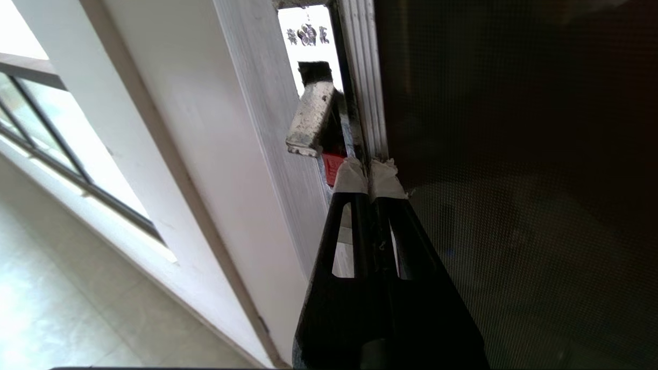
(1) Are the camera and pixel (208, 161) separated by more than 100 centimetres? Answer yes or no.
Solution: no
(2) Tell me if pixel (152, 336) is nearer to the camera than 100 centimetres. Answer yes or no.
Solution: no
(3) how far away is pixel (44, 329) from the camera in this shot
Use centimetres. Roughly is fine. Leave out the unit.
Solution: 197
